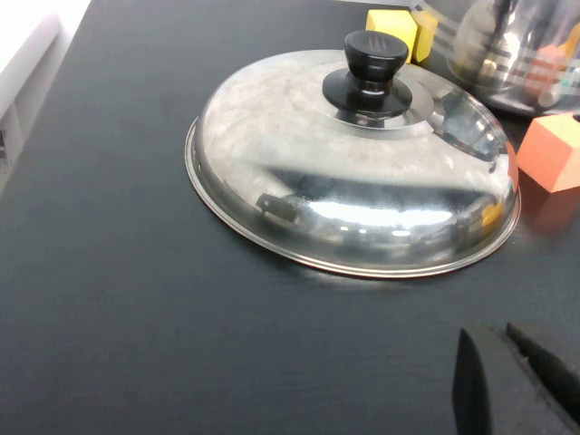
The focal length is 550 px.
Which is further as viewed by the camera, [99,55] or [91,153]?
[99,55]

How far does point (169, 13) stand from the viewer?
1.841 ft

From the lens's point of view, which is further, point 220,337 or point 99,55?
point 99,55

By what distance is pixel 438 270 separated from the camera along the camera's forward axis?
309 millimetres

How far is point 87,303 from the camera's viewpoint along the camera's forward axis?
10.82 inches

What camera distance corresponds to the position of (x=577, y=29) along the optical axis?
416 mm

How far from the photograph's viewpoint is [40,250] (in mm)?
300

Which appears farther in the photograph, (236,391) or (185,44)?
(185,44)

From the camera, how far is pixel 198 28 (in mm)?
540

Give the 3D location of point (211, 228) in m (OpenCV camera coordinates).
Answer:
(-0.045, 0.002, 0.325)

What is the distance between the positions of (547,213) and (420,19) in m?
0.227

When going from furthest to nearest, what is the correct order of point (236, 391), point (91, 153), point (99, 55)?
point (99, 55), point (91, 153), point (236, 391)

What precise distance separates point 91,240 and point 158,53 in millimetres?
245

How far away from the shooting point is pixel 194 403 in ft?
0.786

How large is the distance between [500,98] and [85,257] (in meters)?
0.352

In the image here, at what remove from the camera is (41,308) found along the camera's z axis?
27.0 cm

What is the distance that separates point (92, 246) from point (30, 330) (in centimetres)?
6.0

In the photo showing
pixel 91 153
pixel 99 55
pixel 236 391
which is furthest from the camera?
pixel 99 55

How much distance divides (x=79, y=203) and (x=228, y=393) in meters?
0.158

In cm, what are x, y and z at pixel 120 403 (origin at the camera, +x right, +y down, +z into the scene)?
(-7.1, 7.7, 23.7)

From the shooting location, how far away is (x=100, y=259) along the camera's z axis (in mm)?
298

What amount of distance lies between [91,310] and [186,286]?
48 mm

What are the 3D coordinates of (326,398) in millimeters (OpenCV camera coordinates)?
(18, 78, 247)
